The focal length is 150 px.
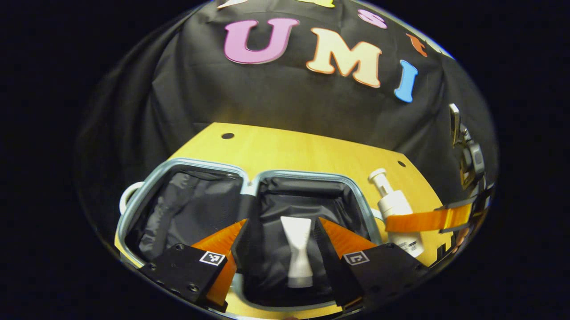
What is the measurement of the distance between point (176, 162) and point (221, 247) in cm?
30.7

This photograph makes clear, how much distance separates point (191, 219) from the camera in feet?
0.685

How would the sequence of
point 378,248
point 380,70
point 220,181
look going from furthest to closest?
point 380,70 → point 220,181 → point 378,248

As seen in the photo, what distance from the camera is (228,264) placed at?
0.062 m

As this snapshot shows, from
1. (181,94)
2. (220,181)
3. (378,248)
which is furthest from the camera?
(181,94)

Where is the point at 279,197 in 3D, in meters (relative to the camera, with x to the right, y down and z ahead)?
(-0.011, 0.086, 0.293)

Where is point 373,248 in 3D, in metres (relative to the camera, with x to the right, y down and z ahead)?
(0.059, 0.065, 0.064)

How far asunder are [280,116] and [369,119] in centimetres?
44.2

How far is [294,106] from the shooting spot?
596 mm

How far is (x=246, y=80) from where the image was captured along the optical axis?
20.26 inches

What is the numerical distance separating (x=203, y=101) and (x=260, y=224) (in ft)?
2.257

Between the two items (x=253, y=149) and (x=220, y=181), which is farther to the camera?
(x=253, y=149)

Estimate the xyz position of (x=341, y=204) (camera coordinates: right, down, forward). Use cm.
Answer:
(12.7, 10.9, 28.7)

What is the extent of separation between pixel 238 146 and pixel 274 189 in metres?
0.280

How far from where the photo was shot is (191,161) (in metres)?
0.295

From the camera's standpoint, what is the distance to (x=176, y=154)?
400 millimetres

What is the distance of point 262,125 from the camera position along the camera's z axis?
2.201 ft

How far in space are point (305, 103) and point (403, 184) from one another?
57.5 cm

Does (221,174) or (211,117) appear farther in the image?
(211,117)

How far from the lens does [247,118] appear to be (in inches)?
25.42

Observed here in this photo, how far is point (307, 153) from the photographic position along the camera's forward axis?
0.514m

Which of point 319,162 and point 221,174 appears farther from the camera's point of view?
point 319,162

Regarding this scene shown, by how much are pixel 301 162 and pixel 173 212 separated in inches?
15.50
